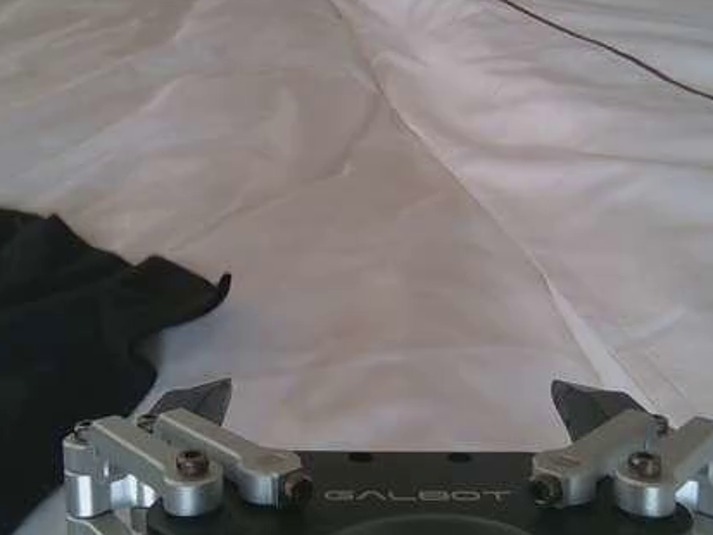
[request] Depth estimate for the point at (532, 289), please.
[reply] The point at (532, 289) is at a depth of 384 millimeters.
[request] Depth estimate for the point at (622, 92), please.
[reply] The point at (622, 92) is at a depth of 471 millimeters.
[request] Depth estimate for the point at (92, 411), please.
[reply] The point at (92, 411) is at a depth of 293 millimeters.
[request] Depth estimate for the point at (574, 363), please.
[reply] The point at (574, 363) is at a depth of 335 millimeters.
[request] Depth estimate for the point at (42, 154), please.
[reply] The point at (42, 154) is at a depth of 544 millimeters.
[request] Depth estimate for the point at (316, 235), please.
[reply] The point at (316, 235) is at a depth of 410 millimeters.
